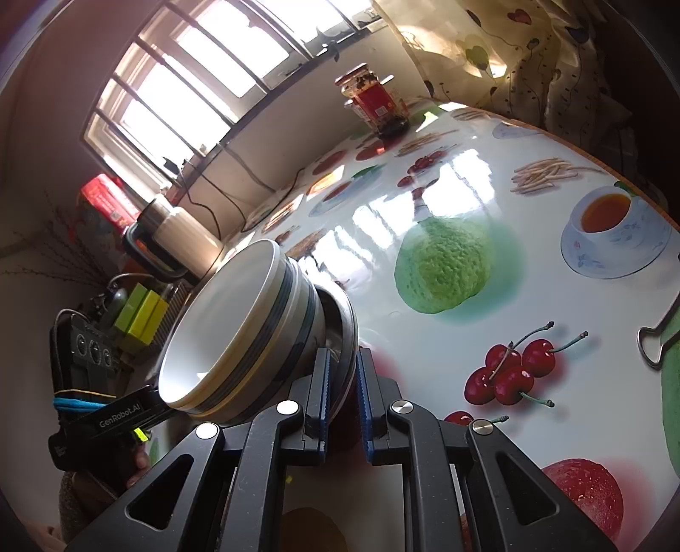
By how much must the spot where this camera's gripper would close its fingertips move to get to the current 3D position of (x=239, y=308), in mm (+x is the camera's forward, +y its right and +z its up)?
(39, -69, 24)

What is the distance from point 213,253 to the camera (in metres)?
0.559

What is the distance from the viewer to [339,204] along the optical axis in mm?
329

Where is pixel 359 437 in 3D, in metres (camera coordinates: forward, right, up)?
(0.129, 0.011, -0.083)

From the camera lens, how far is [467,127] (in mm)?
245

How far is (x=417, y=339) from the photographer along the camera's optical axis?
145 millimetres

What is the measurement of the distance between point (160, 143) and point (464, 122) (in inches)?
33.07

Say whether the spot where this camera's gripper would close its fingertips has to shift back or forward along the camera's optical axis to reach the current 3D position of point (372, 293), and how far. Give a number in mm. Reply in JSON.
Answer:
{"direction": "forward", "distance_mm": 63}

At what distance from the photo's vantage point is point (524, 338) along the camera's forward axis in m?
0.103

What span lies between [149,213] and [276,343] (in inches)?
22.30

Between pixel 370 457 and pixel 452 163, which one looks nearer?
pixel 370 457

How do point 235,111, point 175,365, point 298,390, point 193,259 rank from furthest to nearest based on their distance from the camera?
point 235,111
point 193,259
point 175,365
point 298,390

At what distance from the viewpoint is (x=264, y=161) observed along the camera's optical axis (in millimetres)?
637

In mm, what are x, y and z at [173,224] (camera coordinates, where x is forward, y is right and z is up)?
(487, -372, 144)

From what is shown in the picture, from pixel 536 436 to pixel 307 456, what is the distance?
93 mm

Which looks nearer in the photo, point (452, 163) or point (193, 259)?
point (452, 163)

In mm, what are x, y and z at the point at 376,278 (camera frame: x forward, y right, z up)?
(199, 28, 8)

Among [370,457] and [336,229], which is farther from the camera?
[336,229]

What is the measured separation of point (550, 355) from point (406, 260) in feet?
0.405

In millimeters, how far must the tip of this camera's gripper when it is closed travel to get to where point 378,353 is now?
37

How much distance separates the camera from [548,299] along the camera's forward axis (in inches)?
4.04

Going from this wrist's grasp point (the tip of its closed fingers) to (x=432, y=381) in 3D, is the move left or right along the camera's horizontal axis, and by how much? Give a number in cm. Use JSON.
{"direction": "right", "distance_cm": 4.7}

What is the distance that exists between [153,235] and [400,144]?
52.9 centimetres

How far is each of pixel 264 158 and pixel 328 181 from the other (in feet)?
1.080

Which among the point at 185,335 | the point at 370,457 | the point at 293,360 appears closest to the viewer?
the point at 370,457

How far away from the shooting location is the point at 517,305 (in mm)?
114

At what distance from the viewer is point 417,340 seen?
145 mm
